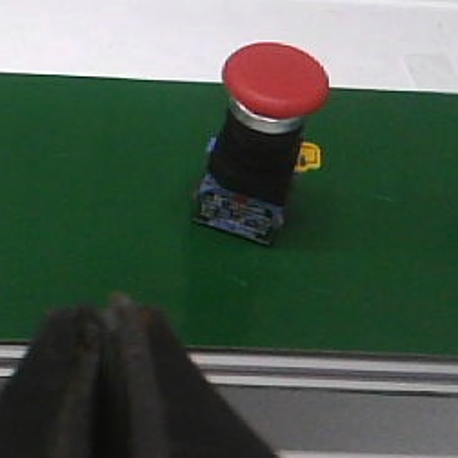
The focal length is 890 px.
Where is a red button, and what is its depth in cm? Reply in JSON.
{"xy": [277, 82], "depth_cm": 32.0}
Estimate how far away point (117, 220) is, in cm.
36.1
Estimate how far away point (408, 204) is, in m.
0.378
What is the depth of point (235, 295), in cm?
33.7
